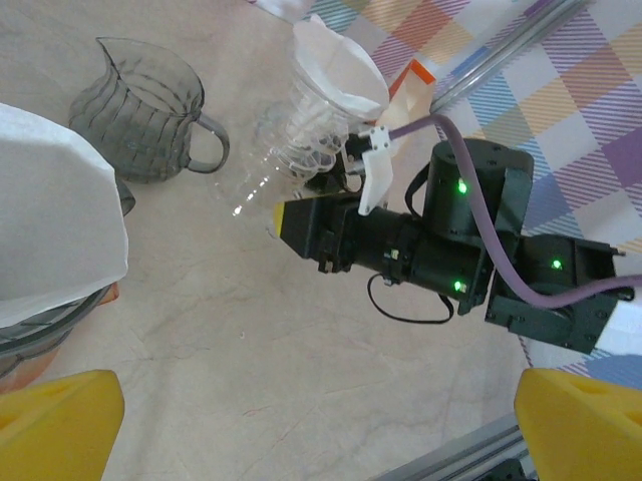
1. Has the pitcher @ (140, 106) got more than 70cm of space between it and the camera? Answer in JSON.
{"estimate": false}
2. Is the spot at pixel (57, 208) set back farther from the camera than the coffee filter @ (336, 66)? Answer in JSON.
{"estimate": false}
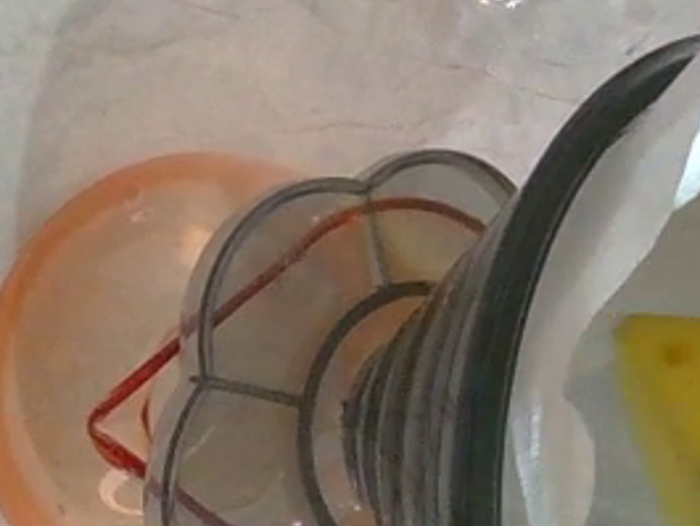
3. Has the dripper @ (365, 429) got more than 40cm of space between it and the camera? Answer in JSON.
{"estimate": false}
4. Is the orange cup @ (48, 376) set back farther from the camera than the spot at pixel (207, 500)? Answer in JSON.
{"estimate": true}
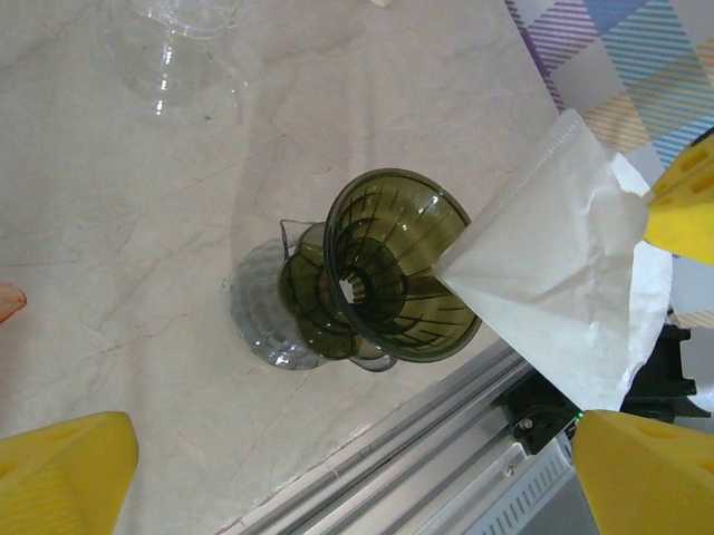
5. Has the spot at pixel (582, 380) got more than 10cm of space between it and the camera? Answer in JSON.
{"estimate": true}
6. Is the filter @ (563, 273) set back farther from the camera than the dripper @ (385, 262)? Answer in JSON.
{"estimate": false}
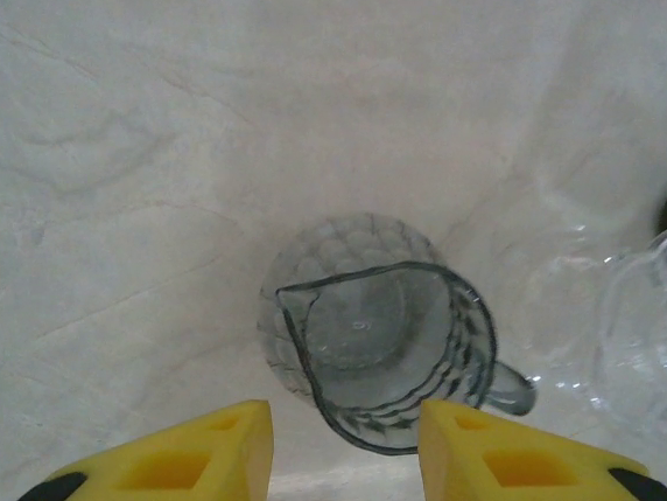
7. Has the spot at pixel (483, 378) got more than 14cm of space between it and the camera? Answer in JSON.
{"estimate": true}
8. Is the spot at pixel (250, 499) set back farther from the camera than the spot at pixel (267, 229)? Answer in JSON.
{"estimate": false}
